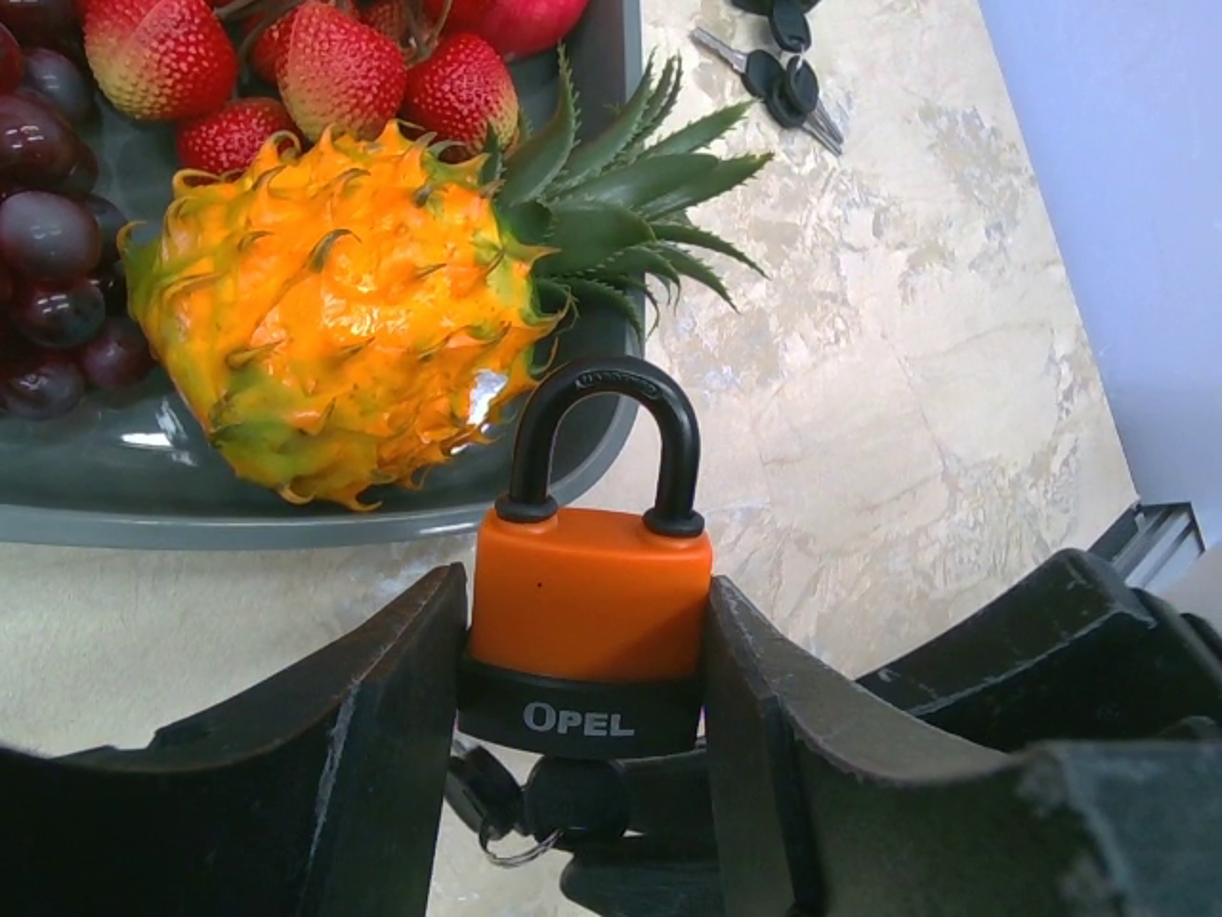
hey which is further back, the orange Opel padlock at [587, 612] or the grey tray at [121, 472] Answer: the grey tray
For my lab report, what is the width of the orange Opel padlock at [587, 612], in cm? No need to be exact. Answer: 4 cm
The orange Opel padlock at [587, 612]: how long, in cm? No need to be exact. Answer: 7 cm
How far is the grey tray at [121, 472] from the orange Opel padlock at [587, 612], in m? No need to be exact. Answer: 0.18 m
